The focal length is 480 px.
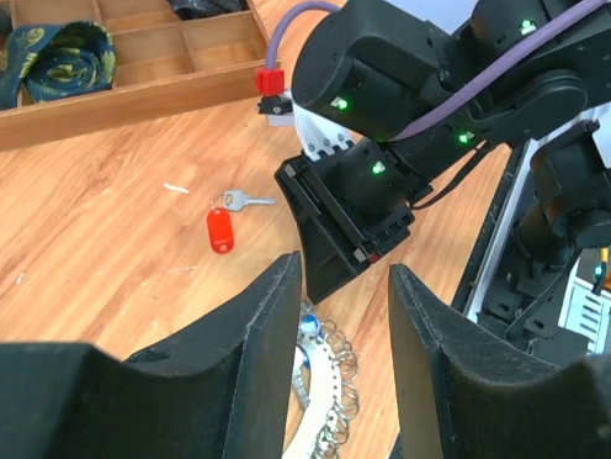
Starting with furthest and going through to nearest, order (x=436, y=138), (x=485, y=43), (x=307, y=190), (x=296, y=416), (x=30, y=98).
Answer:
(x=30, y=98) > (x=296, y=416) > (x=307, y=190) > (x=436, y=138) > (x=485, y=43)

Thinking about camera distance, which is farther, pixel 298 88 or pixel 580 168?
pixel 580 168

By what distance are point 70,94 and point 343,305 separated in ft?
1.120

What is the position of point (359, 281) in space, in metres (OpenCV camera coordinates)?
(0.052, 0.050, 0.459)

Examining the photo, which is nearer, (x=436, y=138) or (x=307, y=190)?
(x=436, y=138)

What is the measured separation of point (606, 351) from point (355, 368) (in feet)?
0.799

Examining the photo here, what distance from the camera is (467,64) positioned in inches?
10.42

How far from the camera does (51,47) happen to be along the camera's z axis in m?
0.494

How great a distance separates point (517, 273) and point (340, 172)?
0.764ft

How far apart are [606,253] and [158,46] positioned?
547 mm

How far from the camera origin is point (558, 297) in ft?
1.490

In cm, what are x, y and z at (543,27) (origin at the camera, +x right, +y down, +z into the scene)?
(11.7, -9.9, 22.2)

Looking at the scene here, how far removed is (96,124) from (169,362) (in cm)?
50.4

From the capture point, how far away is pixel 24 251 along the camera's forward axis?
45.7 cm

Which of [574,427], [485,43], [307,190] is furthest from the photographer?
[307,190]

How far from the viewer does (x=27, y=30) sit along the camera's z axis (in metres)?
0.487

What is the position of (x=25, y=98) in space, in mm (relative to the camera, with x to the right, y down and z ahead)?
(-277, -131, 491)

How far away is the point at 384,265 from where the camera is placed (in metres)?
0.468

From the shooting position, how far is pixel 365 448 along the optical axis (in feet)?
1.280

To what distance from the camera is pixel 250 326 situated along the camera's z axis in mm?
92

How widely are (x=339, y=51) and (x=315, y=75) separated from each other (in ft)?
0.071

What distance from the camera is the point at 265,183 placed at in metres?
0.506

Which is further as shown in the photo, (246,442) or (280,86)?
(280,86)
